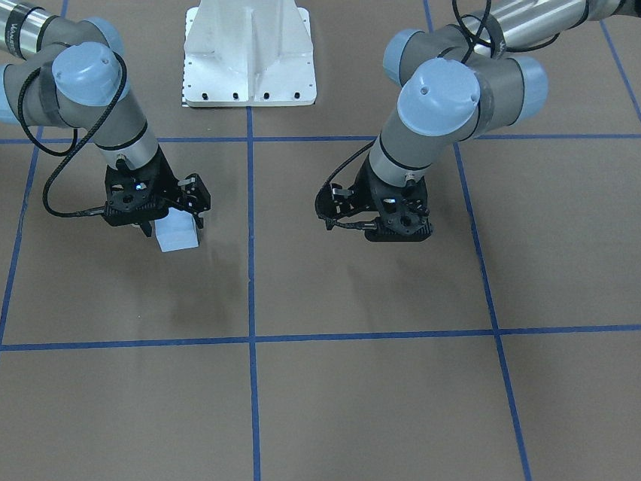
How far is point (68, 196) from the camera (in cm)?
92.5
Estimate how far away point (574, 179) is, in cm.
99.7
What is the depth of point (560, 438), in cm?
79.1
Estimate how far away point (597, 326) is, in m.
0.878
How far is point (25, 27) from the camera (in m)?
0.719
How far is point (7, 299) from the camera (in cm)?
84.5
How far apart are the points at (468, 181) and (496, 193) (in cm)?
5.7
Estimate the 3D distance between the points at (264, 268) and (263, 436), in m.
0.276
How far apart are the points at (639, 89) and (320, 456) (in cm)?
102.0
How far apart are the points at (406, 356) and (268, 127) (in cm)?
50.9
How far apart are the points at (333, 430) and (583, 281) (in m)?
0.515
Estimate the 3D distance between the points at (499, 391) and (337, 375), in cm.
25.7
